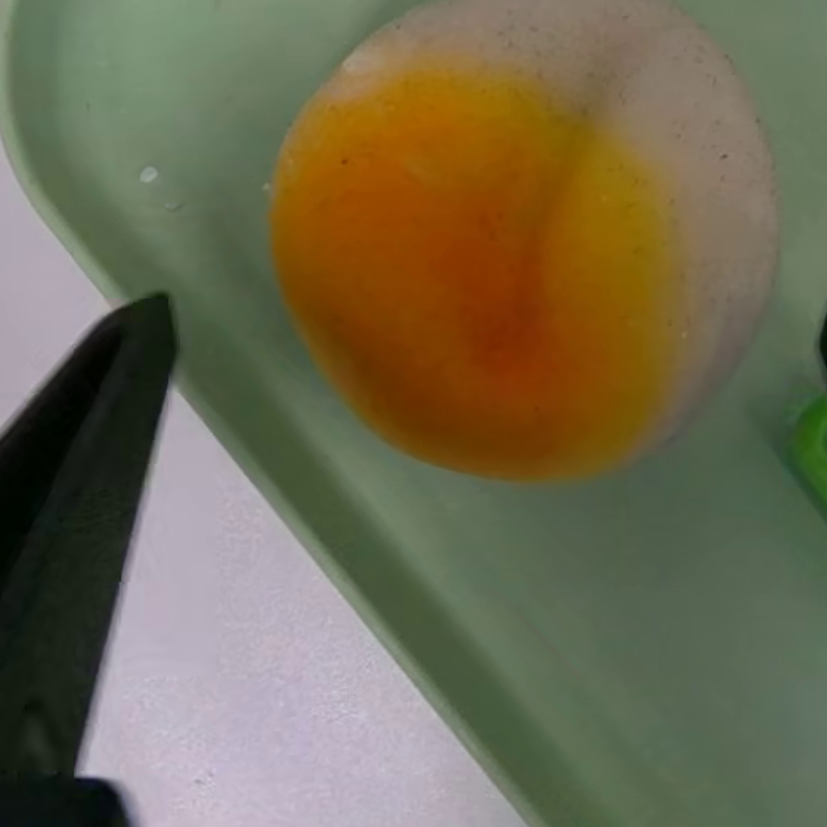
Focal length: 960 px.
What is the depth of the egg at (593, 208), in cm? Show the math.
True size ≈ 6.1 cm
Opposite edges: (295, 320), (765, 144)
Apparent size = √((765 − 295)² + (320 − 144)²) = 502 px
Distance from the camera = focal length × true size ÷ apparent size = 960 × 6.1 ÷ 502 = 11.7 cm
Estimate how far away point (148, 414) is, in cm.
10.9
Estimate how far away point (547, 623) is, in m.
0.157
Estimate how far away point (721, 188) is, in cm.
11.2
